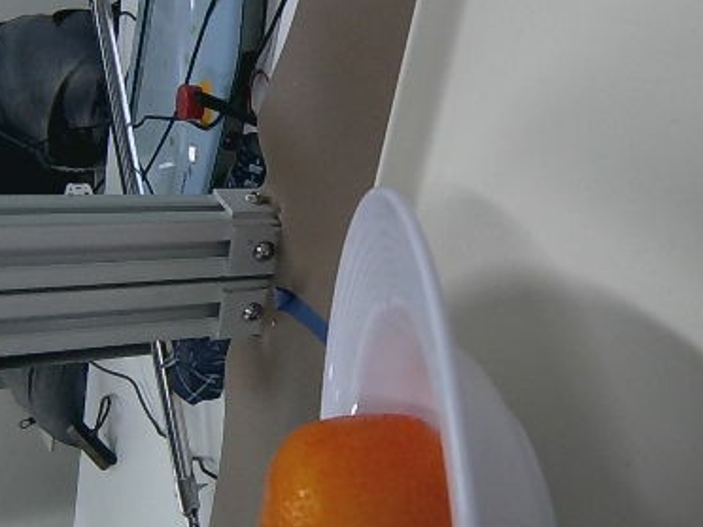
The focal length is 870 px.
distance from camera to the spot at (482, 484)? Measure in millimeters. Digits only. 165
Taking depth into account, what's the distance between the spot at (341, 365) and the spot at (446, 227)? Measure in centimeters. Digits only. 6.0
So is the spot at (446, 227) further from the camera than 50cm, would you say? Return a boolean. False
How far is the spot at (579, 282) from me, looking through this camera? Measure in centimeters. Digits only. 23.9
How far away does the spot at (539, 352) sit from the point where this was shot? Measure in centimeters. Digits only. 25.5
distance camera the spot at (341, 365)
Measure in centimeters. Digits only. 30.4
